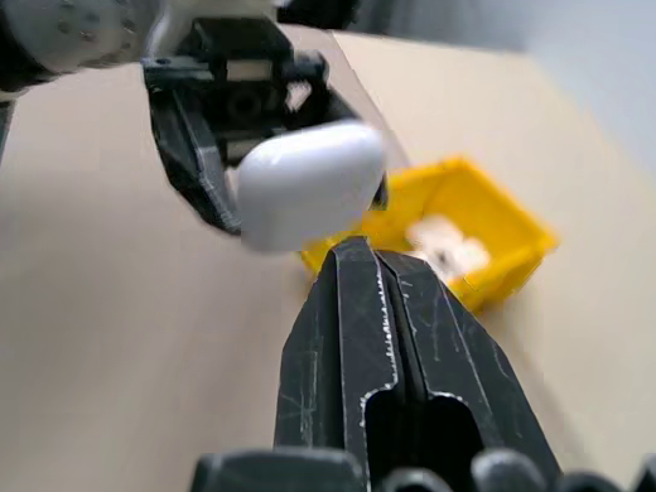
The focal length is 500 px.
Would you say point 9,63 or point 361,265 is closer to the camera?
point 361,265

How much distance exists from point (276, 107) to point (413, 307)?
6.56 inches

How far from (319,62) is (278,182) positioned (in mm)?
99

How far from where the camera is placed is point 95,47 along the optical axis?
0.253m

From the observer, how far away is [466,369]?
6.3cm

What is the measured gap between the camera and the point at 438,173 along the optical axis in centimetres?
40.2

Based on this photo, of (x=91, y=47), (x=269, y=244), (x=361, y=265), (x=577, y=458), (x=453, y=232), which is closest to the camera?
(x=361, y=265)

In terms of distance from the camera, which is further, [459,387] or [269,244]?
[269,244]

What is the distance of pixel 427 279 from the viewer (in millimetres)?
76

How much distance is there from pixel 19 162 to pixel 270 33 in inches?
11.89

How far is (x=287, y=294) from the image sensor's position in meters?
0.378

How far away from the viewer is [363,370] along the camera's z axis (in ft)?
0.201

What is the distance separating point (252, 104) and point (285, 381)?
170mm

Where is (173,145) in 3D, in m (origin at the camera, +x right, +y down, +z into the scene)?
(-0.054, -0.035, 0.172)

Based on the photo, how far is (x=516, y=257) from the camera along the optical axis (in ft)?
1.157

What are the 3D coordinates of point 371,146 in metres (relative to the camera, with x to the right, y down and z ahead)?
(0.014, -0.032, 0.157)

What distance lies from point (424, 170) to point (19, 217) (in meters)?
0.308

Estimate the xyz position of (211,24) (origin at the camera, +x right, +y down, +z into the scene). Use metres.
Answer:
(-0.048, -0.092, 0.203)

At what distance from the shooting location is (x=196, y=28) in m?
0.202

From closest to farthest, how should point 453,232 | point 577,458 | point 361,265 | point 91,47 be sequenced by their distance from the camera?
point 361,265 → point 91,47 → point 577,458 → point 453,232

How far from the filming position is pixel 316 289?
7.8cm

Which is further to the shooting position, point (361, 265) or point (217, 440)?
point (217, 440)

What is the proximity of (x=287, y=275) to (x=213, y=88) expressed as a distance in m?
0.212
